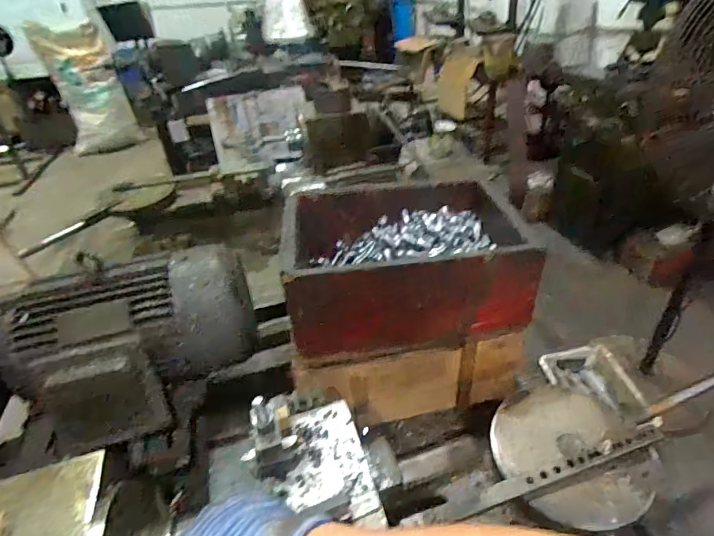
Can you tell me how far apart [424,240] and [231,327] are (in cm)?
31.8

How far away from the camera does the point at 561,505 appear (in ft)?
1.52

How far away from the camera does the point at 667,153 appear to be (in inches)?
74.01

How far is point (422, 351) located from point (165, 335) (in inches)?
14.22

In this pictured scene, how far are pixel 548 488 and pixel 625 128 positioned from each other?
207.2 centimetres

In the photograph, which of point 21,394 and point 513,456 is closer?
point 513,456

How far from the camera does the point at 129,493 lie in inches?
24.68

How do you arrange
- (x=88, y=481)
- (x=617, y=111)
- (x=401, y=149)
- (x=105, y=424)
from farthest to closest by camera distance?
(x=617, y=111) > (x=401, y=149) > (x=105, y=424) > (x=88, y=481)

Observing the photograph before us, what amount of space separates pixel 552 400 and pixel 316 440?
12.61 inches

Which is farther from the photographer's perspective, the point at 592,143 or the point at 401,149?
the point at 592,143

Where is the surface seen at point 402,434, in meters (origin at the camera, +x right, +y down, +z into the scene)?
(0.078, 0.279, 0.724)

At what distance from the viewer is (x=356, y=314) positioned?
62.0 centimetres

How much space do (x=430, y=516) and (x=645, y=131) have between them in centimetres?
214.8

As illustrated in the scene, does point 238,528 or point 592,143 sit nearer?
point 238,528

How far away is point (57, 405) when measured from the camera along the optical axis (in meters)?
0.58

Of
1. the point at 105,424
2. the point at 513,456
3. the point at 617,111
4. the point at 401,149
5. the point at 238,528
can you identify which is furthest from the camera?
the point at 617,111

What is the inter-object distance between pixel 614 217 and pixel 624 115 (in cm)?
53.4

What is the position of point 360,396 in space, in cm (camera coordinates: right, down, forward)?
(0.8, 19.8, 67.4)

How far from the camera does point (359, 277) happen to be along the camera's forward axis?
602mm

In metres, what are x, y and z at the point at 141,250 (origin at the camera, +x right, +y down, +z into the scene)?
(-0.629, -0.051, 1.368)

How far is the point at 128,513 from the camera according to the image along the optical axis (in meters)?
0.62

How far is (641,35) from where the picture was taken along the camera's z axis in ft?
6.20

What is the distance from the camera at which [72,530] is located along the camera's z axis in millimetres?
363
